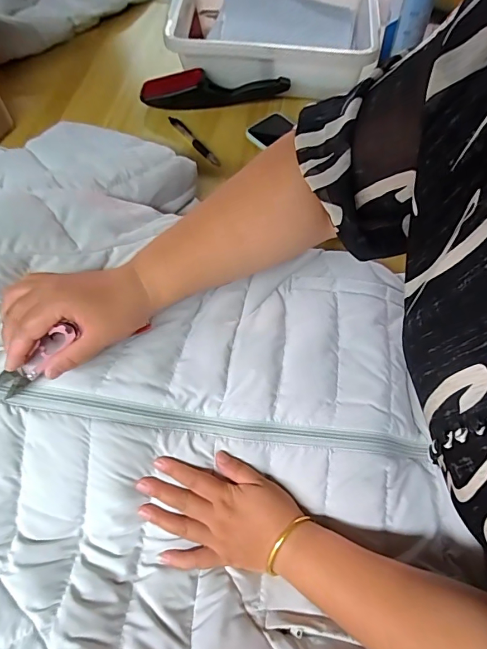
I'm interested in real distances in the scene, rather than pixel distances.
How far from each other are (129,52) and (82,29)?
98 mm

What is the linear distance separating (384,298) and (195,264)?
0.734 feet

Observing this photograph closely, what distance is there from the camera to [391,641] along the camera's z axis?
25.8 centimetres

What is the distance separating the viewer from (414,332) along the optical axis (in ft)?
0.98

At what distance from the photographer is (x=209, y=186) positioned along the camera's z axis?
66.1cm

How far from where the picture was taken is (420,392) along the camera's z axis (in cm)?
29.6

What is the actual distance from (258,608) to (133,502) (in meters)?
0.15

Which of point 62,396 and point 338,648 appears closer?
point 338,648

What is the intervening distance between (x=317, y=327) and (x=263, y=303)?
0.215 ft

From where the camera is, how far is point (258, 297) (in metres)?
0.45

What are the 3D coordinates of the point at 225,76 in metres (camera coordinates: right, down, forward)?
(-0.025, -0.393, 0.729)

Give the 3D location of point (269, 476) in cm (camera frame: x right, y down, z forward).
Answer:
(2.7, 15.4, 38.3)

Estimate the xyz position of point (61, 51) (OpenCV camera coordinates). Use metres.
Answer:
(-0.322, -0.478, 0.834)

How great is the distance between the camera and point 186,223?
0.38m

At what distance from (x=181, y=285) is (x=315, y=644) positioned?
0.33 metres

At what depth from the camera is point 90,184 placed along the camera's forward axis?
0.49 meters

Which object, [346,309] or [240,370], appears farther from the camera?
[346,309]

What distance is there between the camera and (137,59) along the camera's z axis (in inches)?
32.69

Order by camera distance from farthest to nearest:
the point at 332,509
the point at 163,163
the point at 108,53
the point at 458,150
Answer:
1. the point at 108,53
2. the point at 163,163
3. the point at 332,509
4. the point at 458,150

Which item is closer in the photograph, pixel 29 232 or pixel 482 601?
pixel 482 601

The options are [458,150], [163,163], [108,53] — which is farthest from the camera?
[108,53]

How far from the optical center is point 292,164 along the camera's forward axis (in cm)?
33.6

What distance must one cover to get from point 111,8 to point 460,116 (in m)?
0.88
